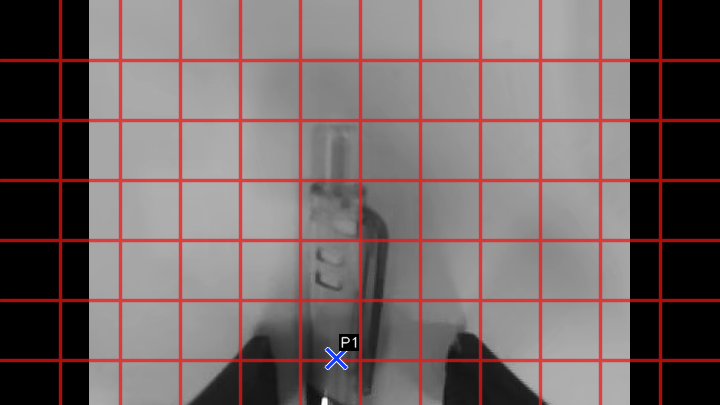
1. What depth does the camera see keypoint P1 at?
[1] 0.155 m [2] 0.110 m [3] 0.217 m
2
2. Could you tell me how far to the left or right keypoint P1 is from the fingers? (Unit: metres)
0.004 m left
